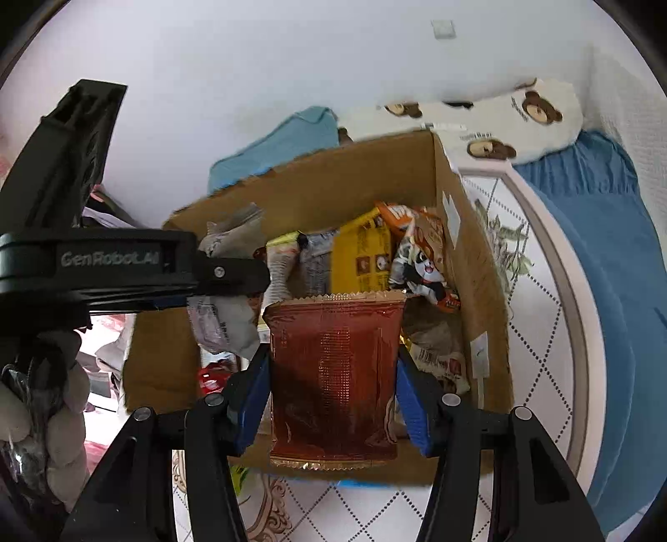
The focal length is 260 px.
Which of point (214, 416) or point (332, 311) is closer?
point (214, 416)

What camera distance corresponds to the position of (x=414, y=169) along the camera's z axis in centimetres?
22.0

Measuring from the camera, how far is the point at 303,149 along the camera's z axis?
0.88 m

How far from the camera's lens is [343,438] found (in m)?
0.10

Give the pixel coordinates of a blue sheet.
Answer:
(605,271)

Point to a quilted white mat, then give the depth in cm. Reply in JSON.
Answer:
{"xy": [534, 334], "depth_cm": 17.7}

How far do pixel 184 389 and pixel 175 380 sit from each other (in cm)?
1.9

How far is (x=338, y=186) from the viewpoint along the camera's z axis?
24.4 centimetres

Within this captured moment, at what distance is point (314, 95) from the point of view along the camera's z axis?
0.81 m

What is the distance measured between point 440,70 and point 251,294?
1007 millimetres

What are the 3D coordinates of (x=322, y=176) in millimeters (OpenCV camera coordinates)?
(-10, -100, 234)

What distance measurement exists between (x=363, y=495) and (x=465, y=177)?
0.39m

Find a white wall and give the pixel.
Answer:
(250,63)

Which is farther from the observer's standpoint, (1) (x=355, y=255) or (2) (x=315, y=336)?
(1) (x=355, y=255)

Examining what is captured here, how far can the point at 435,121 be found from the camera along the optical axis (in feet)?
2.38

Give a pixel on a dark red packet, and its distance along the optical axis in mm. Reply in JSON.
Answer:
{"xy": [334, 375], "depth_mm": 104}

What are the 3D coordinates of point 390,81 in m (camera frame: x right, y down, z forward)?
(0.210, -0.726, 0.723)

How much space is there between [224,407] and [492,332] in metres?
0.14

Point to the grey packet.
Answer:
(225, 325)

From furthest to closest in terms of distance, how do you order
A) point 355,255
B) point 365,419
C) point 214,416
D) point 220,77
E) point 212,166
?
point 212,166, point 220,77, point 355,255, point 365,419, point 214,416

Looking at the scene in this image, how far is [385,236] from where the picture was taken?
0.742ft

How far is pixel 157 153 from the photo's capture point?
100.3 centimetres
